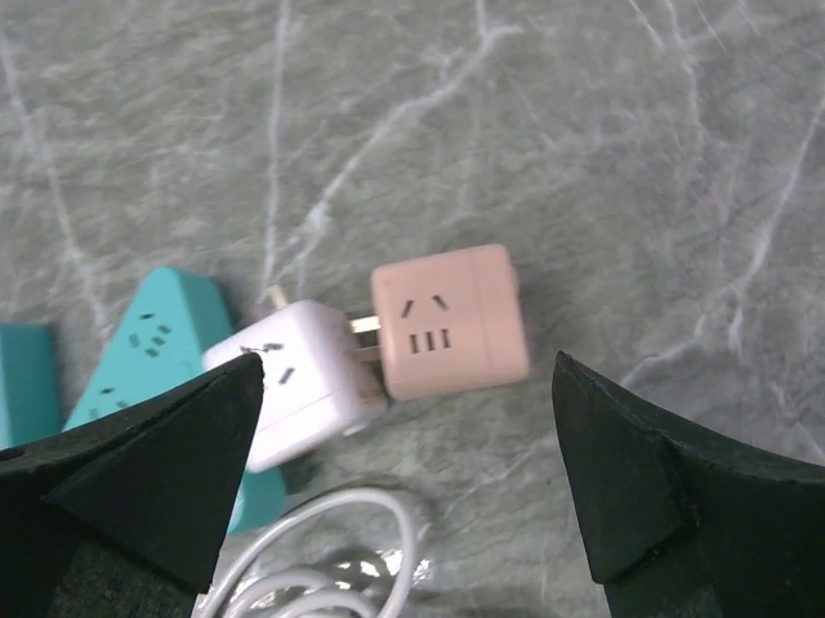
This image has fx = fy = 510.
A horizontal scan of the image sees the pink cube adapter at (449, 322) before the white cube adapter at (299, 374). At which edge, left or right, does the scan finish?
Left.
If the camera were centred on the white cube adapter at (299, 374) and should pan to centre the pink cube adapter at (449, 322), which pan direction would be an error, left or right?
Left.
